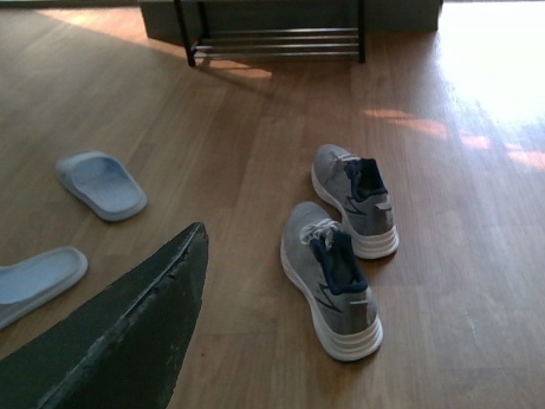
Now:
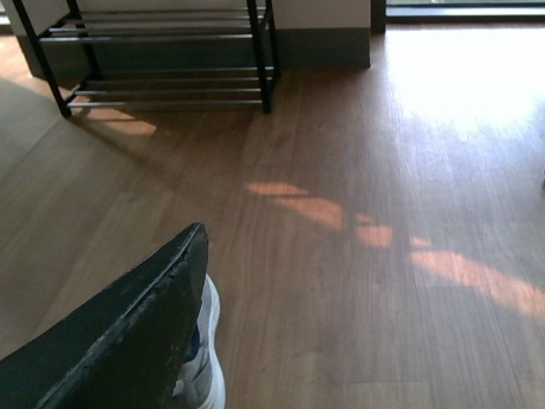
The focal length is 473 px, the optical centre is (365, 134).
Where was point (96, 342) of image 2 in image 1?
on the gripper
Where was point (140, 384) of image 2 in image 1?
on the gripper
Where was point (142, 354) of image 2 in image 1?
on the gripper
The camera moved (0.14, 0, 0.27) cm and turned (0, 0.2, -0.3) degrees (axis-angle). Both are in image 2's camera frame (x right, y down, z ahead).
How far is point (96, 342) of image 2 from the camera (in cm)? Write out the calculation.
Match in image 1: it moves with the camera, so can't triangulate
Estimated depth ~ 6.4 cm
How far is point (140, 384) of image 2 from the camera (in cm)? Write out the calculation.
Match in image 1: it moves with the camera, so can't triangulate
Estimated depth ~ 7.5 cm
